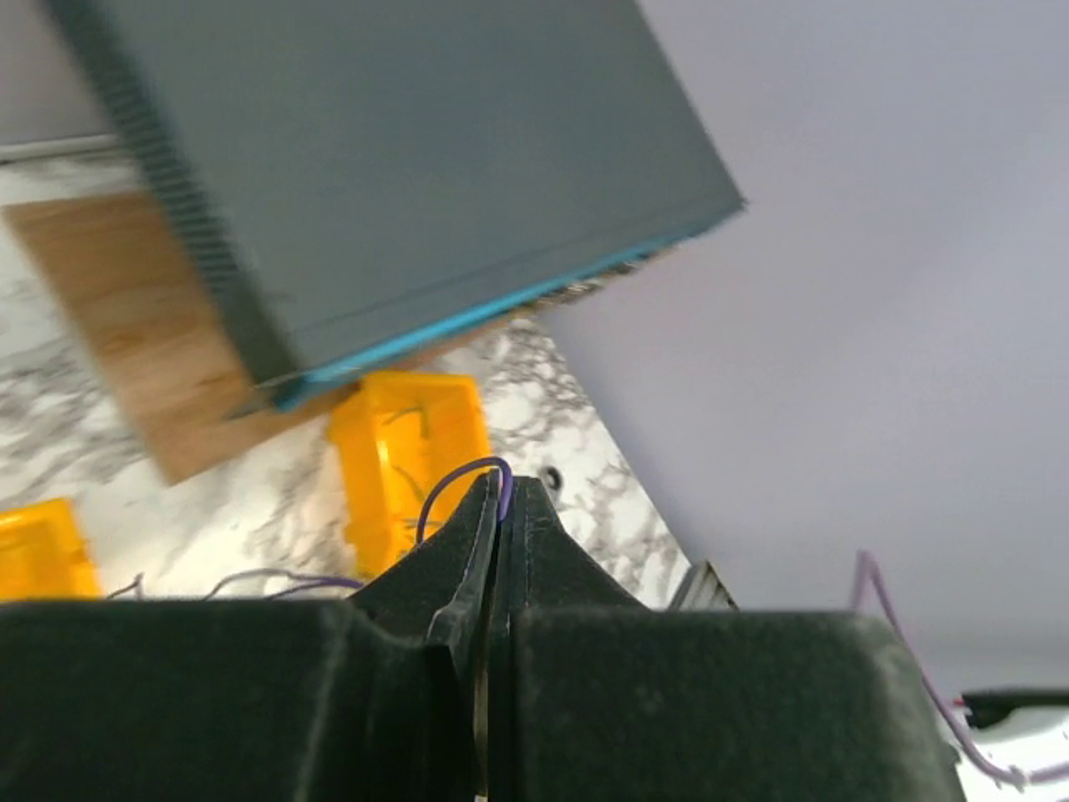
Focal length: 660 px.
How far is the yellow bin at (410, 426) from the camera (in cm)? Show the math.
Physical size ≈ 12.7 cm
Edges: (344, 480), (487, 454)
Apparent size = √((487 − 344)² + (480 − 454)²) = 145 px
Depth = focal length × physical size ÷ apparent size = 660 × 12.7 ÷ 145 = 57.8 cm
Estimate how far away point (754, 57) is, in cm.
62.5
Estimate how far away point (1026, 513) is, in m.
0.686
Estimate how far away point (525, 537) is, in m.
0.103
